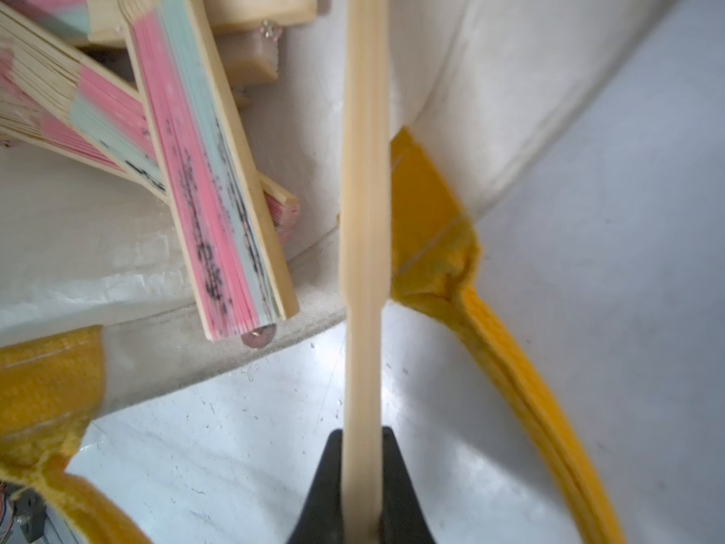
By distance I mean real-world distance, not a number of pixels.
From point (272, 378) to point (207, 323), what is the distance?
49 mm

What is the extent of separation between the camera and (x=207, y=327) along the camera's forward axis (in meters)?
0.107

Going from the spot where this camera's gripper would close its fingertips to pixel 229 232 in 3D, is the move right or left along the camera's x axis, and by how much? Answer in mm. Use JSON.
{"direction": "left", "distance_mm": 45}

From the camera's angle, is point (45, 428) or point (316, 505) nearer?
point (316, 505)

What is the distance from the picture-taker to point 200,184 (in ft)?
0.335

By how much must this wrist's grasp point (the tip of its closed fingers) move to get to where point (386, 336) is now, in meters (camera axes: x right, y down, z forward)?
(0.008, -0.028, 0.020)

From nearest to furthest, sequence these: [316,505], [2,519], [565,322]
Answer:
[316,505], [565,322], [2,519]

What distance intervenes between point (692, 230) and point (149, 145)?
17.0cm

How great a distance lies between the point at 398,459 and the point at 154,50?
142 mm

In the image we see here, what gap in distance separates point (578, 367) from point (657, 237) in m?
0.038

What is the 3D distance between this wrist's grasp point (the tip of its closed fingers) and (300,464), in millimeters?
62

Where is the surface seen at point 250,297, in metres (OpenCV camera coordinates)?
(-0.037, 0.008, 0.101)

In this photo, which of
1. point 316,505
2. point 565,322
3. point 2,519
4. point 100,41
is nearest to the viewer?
point 316,505

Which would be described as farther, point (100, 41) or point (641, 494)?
point (100, 41)

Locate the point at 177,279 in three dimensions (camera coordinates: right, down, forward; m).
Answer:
(-0.075, 0.003, 0.124)

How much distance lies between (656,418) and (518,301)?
0.043 meters

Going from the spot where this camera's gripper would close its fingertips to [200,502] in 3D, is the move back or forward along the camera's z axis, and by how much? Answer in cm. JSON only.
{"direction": "forward", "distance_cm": 8.5}

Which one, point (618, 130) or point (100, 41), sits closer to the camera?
point (618, 130)

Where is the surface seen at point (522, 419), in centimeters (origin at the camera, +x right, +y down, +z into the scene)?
(4.8, 4.1, 9.2)

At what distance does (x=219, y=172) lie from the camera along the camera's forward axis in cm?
10.0

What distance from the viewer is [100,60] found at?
130mm

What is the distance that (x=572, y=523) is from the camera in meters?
0.091

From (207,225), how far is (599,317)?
122mm

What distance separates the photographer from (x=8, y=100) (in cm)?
13.4

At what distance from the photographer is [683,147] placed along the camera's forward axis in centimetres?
7.3

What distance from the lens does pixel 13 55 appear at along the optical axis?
0.127 m

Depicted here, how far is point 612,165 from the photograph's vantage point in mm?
79
